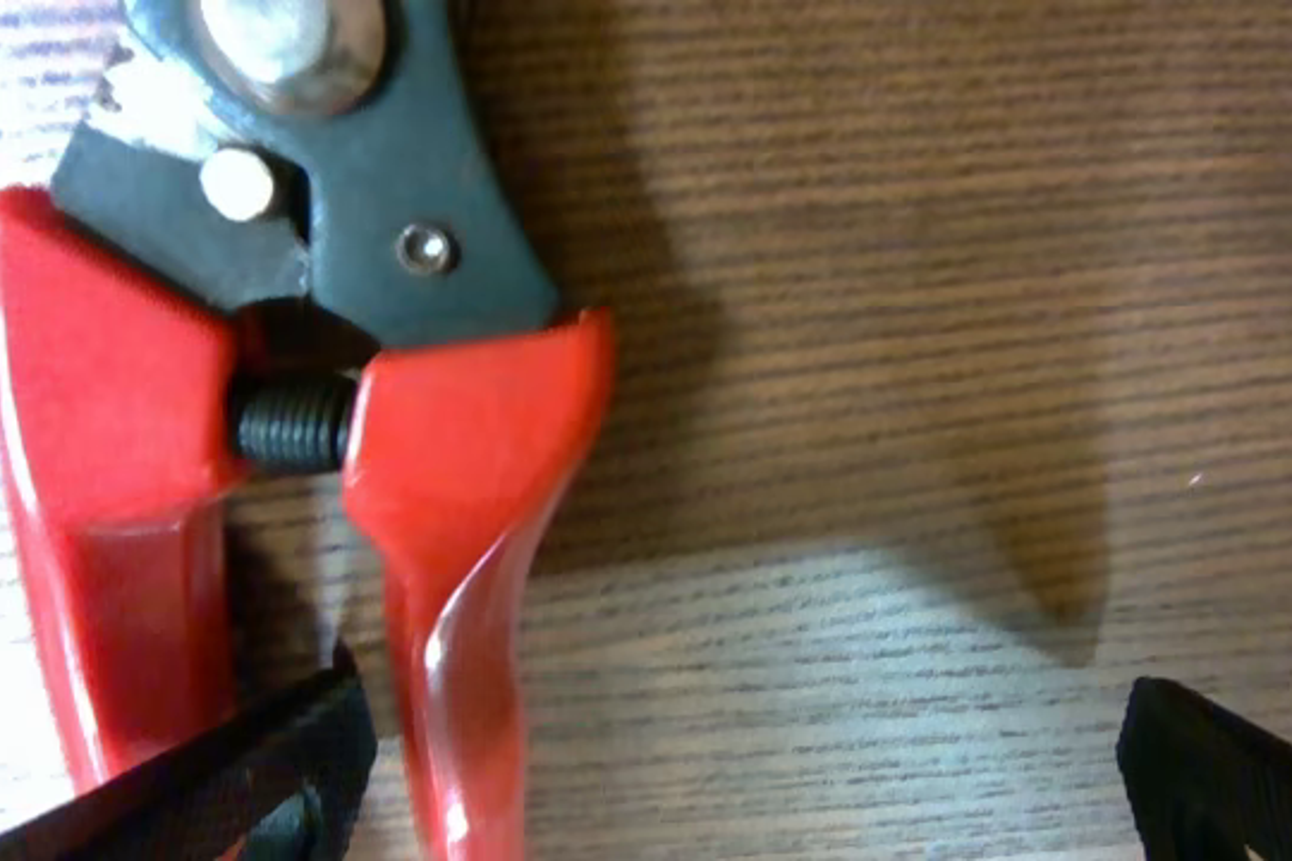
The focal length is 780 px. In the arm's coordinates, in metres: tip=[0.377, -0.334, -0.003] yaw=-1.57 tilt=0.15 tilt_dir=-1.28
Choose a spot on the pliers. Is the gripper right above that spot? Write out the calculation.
Pliers: pixel (271, 206)
Where the gripper would land: (738, 674)
Gap right in the image: about -0.040 m
Gap up in the image: about 0.061 m
Image right, in the arm's axes = (cos(yaw), sin(yaw)) = (cos(-1.57), sin(-1.57)) = (0.001, -1.000)
Image up, in the arm's axes = (-sin(yaw), cos(yaw)) = (1.000, 0.001)
Move = gap right * image right + gap up * image up = -0.040 * (0.001, -1.000) + 0.061 * (1.000, 0.001) = (0.061, 0.040) m
Goal = tip + move = (0.377, -0.334) + (0.061, 0.040) = (0.438, -0.294) m
Length of the move = sqrt(0.061^2 + 0.040^2) = 0.073 m
Lined up (within 0.02 m)? 0.073 >= 0.02, so no
